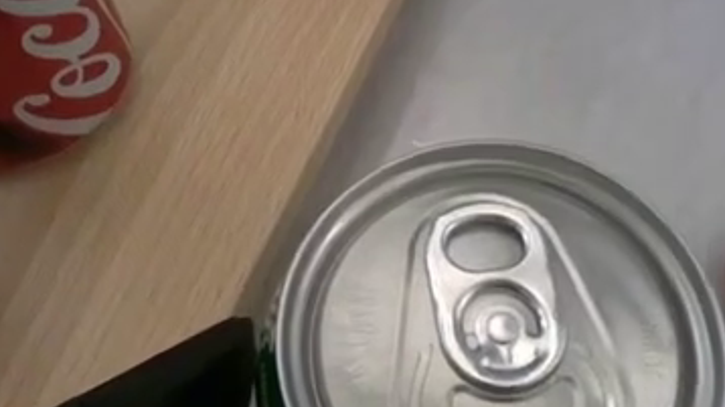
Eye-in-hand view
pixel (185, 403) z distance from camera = 81 mm
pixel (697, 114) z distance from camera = 240 mm
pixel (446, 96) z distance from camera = 247 mm
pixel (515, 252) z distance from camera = 84 mm
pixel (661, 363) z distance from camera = 78 mm
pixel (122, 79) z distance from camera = 178 mm
